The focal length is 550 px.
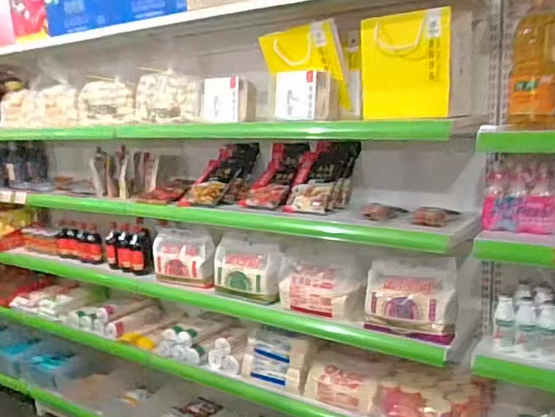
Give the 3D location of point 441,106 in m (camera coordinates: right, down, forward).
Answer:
(0.418, -0.259, 1.391)

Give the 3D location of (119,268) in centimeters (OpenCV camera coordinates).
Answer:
(-67.0, 25.8, 233.0)

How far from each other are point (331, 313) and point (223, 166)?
0.758 m

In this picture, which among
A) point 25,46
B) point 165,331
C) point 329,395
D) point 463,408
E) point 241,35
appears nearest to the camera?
point 463,408

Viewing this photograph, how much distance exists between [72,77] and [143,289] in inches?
41.10

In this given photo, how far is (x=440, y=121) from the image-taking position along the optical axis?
128.3cm

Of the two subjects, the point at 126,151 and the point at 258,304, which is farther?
the point at 126,151

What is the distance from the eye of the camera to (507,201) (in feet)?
4.314

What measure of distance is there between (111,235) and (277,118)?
42.59 inches

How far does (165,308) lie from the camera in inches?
110.29

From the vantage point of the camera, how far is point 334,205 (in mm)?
1755

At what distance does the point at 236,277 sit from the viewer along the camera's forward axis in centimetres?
190.0

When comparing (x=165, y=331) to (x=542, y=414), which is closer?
(x=542, y=414)

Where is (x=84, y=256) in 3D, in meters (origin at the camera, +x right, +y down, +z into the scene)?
(-0.898, 0.228, 2.562)

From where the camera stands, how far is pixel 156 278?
86.74 inches

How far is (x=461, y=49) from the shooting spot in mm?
1391

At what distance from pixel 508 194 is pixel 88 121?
1.691m

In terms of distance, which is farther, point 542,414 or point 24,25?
point 24,25

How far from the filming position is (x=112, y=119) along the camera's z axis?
2194mm

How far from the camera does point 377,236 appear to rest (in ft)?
5.164

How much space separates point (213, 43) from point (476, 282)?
4.051 feet

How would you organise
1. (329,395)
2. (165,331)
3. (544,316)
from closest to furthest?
(544,316), (329,395), (165,331)

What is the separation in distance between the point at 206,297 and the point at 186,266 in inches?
5.50
